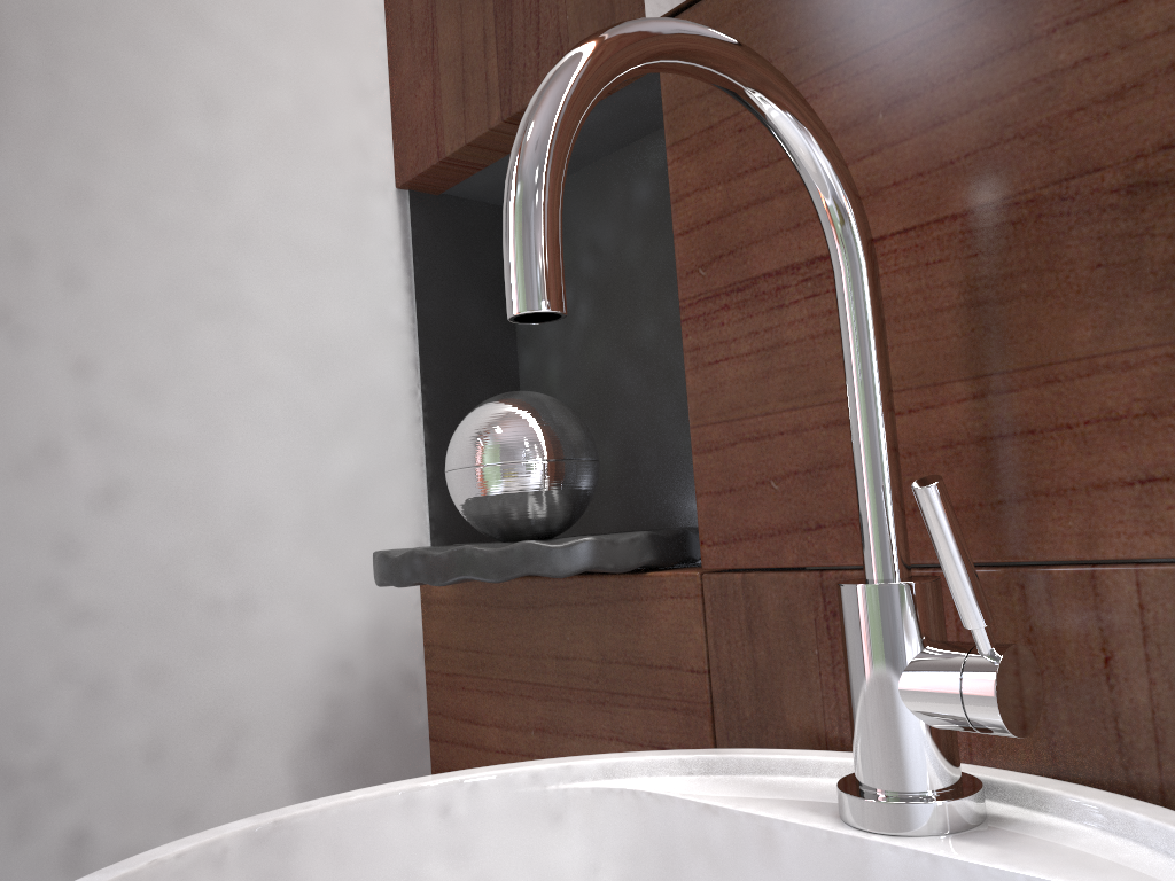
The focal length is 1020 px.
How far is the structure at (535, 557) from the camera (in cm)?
69.1
